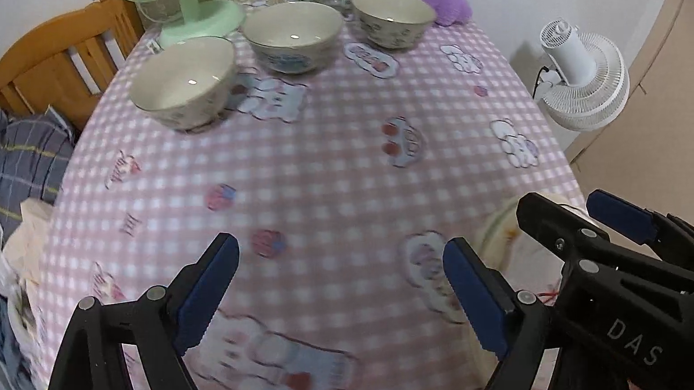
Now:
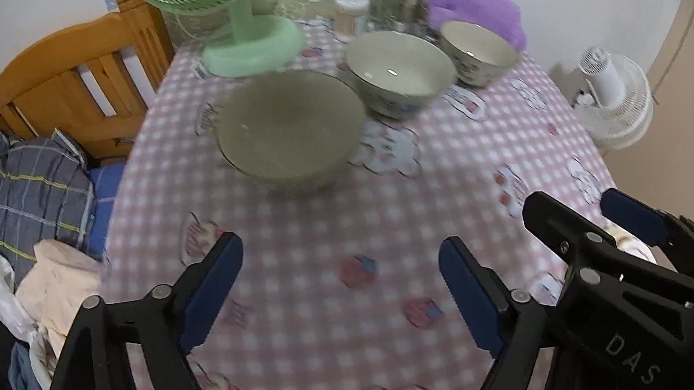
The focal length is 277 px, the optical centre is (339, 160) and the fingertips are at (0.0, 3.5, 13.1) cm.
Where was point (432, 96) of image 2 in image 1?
[323, 53]
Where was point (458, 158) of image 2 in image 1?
[348, 110]
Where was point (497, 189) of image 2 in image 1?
[385, 139]
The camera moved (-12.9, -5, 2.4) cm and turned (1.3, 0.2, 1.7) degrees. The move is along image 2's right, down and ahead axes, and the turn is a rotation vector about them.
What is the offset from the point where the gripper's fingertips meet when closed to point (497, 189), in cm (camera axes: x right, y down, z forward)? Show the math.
Match in image 1: (385, 139)
Lens distortion: too large to triangulate
Estimated depth ≈ 27.0 cm
Right of the camera ≈ 17.6 cm
Down from the camera ≈ 3.2 cm
Offset = (right, down, depth) − fingertips = (17.6, 3.2, 27.0) − (0.0, 3.5, 13.1) = (17.6, -0.3, 13.9) cm
Would closing now pinch that exact spot? no
